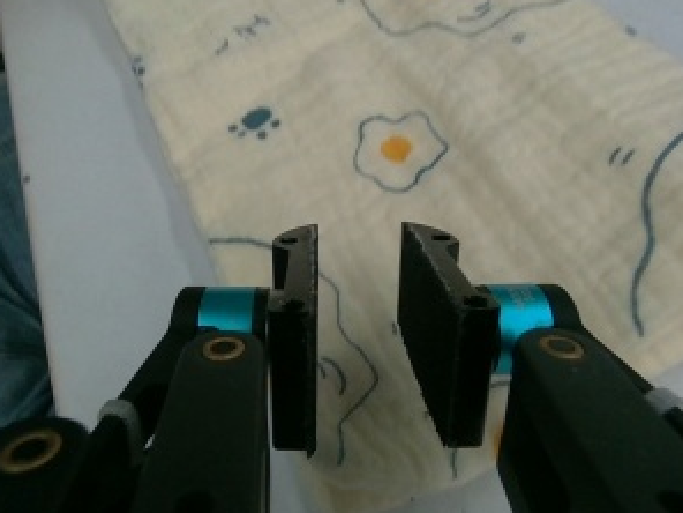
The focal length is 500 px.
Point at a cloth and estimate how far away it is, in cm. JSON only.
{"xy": [372, 100], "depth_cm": 16.6}
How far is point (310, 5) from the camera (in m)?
0.196
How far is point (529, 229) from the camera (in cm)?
13.3
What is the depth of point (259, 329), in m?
0.080
